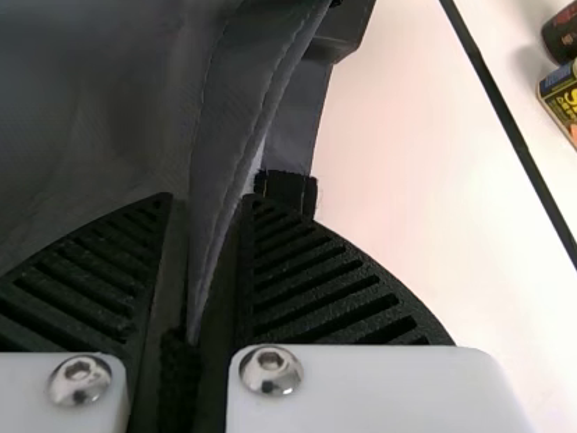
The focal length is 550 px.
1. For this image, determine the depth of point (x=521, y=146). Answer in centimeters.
51.2
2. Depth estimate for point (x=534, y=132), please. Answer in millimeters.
525
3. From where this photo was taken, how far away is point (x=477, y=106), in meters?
0.497
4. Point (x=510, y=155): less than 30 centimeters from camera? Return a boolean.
False
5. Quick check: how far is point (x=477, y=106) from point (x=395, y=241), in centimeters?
16.7
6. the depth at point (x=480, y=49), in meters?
0.522
